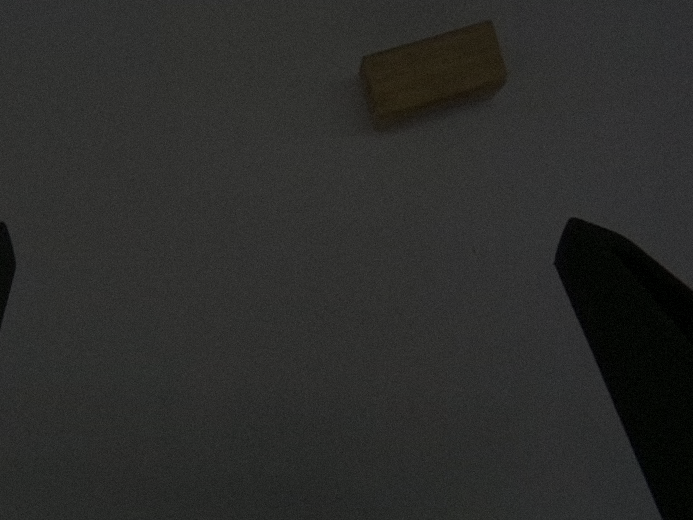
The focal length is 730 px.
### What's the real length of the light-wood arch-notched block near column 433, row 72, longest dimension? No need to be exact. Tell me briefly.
Roughly 0.06 m at its longest.

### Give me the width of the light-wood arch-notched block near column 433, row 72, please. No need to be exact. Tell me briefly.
Somewhere near 0.03 m.

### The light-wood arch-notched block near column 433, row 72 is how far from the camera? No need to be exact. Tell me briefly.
I'd estimate 0.33 m.

